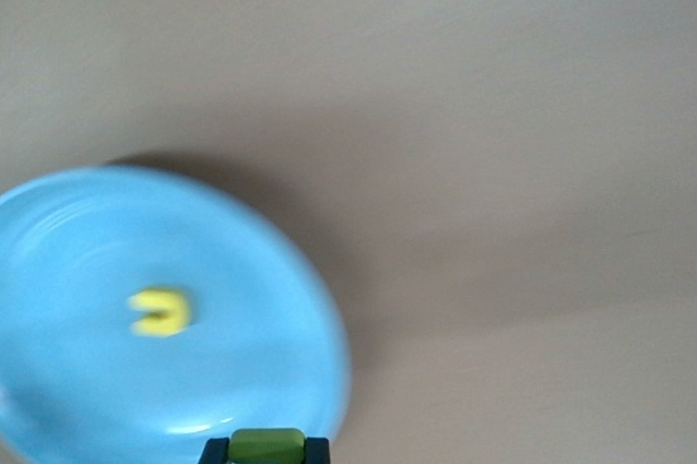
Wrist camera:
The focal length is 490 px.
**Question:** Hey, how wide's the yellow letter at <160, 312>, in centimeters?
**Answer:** Around 2.7 centimeters.

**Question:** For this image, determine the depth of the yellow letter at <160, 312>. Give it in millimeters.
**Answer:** Around 243 millimeters.

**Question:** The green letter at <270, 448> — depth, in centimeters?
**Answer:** Around 14.8 centimeters.

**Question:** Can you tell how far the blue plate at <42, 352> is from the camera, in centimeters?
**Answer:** Around 25.9 centimeters.

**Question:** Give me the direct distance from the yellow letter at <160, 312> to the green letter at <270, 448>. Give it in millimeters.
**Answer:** Around 117 millimeters.

